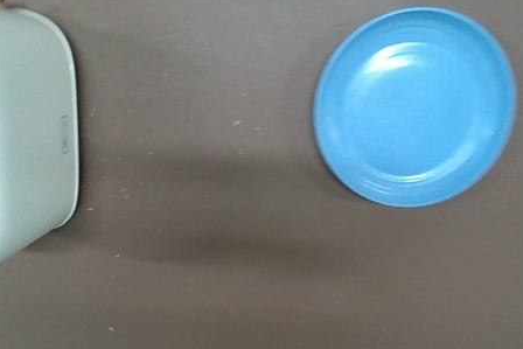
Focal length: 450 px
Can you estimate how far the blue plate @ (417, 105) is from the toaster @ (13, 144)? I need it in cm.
The real-world distance between the toaster and the blue plate is approximately 38.1 cm.
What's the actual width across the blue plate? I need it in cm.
The real-world width of the blue plate is close to 20.2 cm.
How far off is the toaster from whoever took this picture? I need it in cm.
The distance from the camera to the toaster is 36.9 cm.
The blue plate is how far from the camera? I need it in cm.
The distance from the camera to the blue plate comes out to 46.7 cm.
